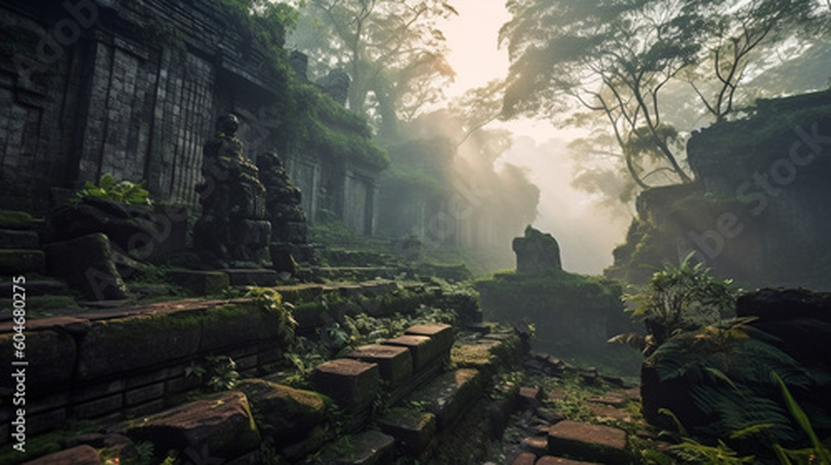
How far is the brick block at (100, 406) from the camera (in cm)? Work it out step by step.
Endpoints: (73, 415), (123, 400)
True size ≈ 33.0 cm
Size in the image = sqrt((123 - 73)^2 + (415 - 400)^2) = 52 px
Focal length ≈ 360 px
Depth = focal length * true size / size in the image = 360 * 33.0 / 52 = 228.5 cm
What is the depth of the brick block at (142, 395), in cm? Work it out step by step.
Endpoints: (125, 399), (164, 388)
True size ≈ 28.6 cm
Size in the image = sqrt((164 - 125)^2 + (399 - 388)^2) = 41 px
Depth = focal length * true size / size in the image = 360 * 28.6 / 41 = 251.1 cm
